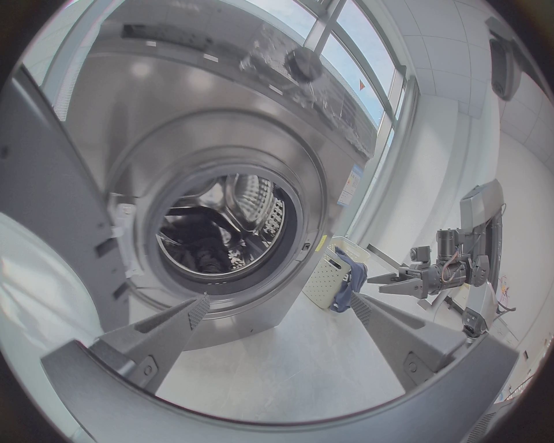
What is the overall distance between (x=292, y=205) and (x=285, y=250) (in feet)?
0.428

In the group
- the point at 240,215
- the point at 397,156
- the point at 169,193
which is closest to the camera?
the point at 169,193

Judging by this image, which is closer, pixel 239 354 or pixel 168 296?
pixel 168 296

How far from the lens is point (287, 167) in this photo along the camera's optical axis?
252 mm

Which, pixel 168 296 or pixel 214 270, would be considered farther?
pixel 214 270

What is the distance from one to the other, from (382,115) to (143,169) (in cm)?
236.7

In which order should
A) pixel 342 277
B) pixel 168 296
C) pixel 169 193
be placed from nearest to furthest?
pixel 169 193
pixel 168 296
pixel 342 277

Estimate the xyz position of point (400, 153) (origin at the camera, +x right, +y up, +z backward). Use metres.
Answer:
(1.672, 0.925, -1.561)

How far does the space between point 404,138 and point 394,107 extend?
44.2 cm

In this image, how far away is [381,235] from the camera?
198.2 cm

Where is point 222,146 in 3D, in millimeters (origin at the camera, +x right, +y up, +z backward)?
(-73, 101, -184)

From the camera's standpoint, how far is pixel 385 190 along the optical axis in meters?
1.776

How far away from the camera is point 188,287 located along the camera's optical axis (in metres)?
0.278

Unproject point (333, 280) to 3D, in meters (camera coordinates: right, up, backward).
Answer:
(0.293, -0.308, -0.724)

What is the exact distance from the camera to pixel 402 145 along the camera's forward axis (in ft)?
4.982

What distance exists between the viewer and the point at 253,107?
16.9 cm

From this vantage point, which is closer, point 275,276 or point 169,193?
point 169,193

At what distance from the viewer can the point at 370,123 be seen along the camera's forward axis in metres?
0.292

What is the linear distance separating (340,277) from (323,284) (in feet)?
0.386

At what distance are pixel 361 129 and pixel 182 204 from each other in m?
0.550

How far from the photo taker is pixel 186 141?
156 mm

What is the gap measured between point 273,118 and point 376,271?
1936mm

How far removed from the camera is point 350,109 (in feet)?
0.785
